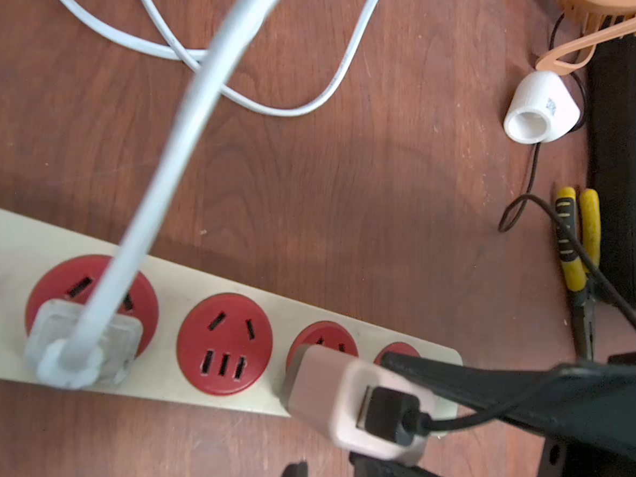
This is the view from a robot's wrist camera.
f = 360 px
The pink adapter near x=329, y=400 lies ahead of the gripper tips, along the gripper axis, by 2.2 centimetres.
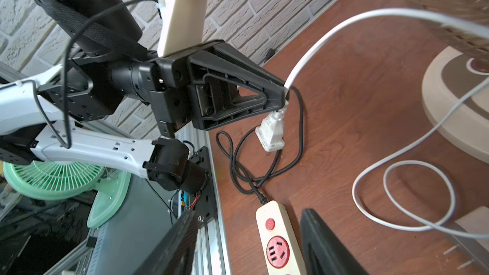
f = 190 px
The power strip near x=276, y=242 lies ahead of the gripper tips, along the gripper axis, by 10.9 centimetres.
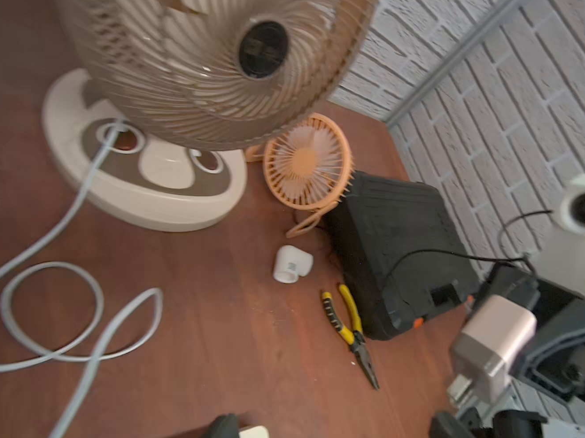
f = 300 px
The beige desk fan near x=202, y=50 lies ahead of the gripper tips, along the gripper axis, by 18.9 centimetres.
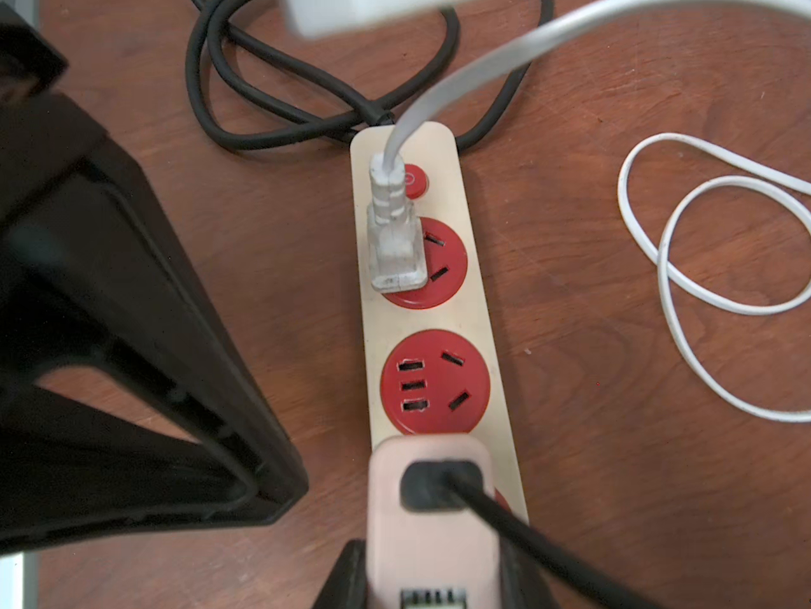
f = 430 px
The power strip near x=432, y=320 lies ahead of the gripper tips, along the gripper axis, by 7.2 centimetres.
